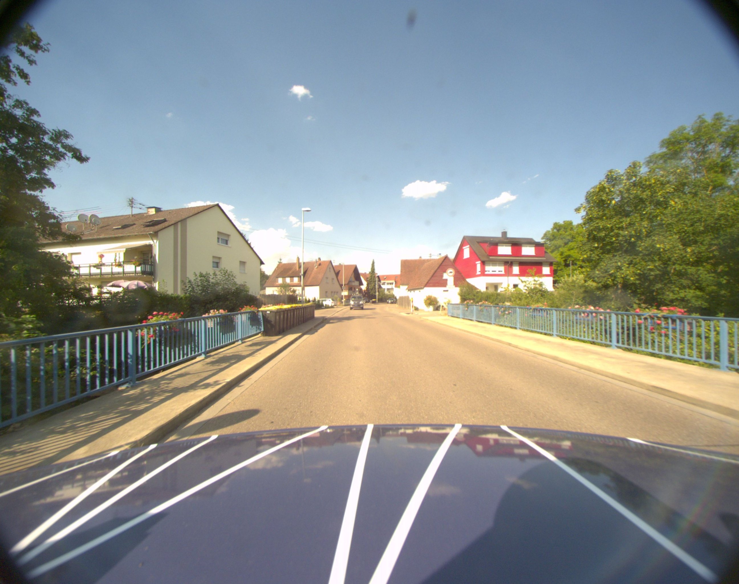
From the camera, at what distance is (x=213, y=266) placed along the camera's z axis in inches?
1043

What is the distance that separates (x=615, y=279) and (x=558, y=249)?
4333cm

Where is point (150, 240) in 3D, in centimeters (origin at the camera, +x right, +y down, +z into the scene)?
(-1784, -442, 2098)

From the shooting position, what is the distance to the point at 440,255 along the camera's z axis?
123 ft

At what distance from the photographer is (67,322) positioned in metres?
14.1

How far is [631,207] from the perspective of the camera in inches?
466

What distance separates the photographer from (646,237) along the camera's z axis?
36.9 ft

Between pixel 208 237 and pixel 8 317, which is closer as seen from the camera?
pixel 8 317

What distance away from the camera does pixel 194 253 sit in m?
23.9

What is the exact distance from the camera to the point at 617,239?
41.0 feet

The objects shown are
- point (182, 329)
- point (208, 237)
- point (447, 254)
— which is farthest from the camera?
point (447, 254)

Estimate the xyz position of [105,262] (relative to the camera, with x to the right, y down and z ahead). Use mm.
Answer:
(-23235, -2834, 22689)

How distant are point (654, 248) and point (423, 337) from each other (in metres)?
10.00

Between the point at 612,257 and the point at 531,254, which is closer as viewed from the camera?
the point at 612,257

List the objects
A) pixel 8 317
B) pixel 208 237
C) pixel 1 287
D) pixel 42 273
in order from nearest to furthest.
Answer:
pixel 1 287 → pixel 8 317 → pixel 42 273 → pixel 208 237

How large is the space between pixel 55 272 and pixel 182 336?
7.47 m

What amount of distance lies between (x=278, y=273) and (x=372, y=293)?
1147 inches

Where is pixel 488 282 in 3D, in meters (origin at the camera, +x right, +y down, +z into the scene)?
(16.19, -1.71, 35.67)

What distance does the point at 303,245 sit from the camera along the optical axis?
63.2 ft

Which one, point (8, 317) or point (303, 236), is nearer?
point (8, 317)

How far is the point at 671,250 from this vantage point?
35.9 ft

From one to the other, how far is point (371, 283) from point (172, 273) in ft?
194

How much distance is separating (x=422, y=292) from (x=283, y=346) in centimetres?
2736
